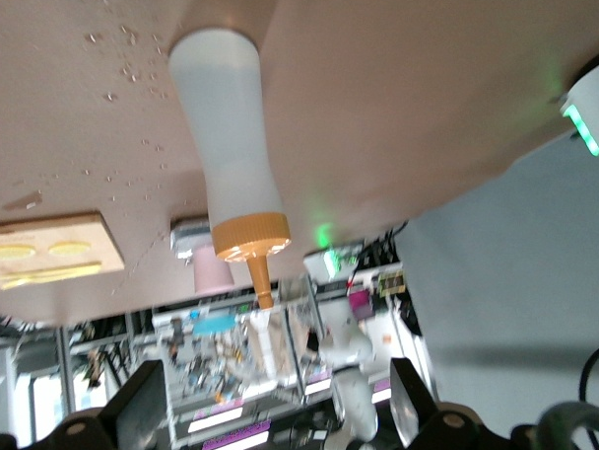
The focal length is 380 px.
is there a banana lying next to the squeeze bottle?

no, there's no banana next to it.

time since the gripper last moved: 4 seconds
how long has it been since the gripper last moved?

it's been 4 seconds since the gripper last moved.

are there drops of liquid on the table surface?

yes, there are

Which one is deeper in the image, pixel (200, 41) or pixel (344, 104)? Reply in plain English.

In this photo, of pixel (344, 104) and pixel (200, 41), the more distant one is pixel (344, 104).

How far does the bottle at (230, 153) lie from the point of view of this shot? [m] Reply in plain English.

From where the picture was taken, the bottle at (230, 153) is about 0.268 m away.

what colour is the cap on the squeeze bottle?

orange

